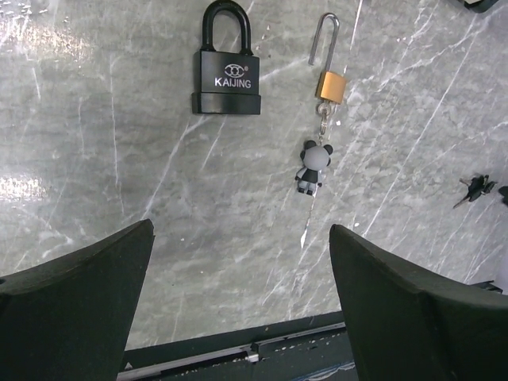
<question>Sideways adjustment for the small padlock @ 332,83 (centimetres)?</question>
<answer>right 8.3 cm</answer>
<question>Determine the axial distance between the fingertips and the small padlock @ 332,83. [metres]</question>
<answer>0.204 m</answer>
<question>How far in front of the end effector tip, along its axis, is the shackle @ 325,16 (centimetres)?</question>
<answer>24.2 cm</answer>
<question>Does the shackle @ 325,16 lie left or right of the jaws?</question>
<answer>right</answer>
